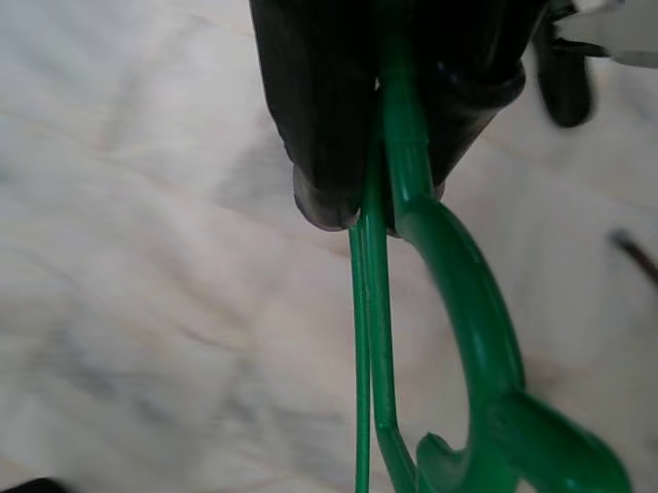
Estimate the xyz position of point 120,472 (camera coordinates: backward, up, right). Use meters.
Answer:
(-0.742, -0.407, -0.387)

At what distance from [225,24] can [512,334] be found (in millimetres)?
625

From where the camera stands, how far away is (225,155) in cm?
57.3

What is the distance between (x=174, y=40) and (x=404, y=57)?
2.009 ft

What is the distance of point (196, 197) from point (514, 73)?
56.1 cm

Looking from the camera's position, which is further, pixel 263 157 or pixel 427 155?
pixel 263 157

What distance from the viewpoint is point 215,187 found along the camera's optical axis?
576 mm

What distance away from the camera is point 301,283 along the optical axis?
1.942 feet

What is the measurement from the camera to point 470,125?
0.07 metres

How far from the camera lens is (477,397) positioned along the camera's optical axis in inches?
2.23

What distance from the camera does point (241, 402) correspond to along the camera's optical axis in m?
0.62

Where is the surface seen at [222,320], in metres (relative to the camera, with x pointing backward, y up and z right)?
(-0.598, -0.100, -0.158)

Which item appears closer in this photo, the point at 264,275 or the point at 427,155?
the point at 427,155

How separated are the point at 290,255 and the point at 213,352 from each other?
0.19 metres

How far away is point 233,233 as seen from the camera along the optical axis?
582mm

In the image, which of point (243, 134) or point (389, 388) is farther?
point (243, 134)

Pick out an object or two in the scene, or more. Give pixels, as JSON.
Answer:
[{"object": "green hanger", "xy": [452, 277]}]

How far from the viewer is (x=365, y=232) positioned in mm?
78
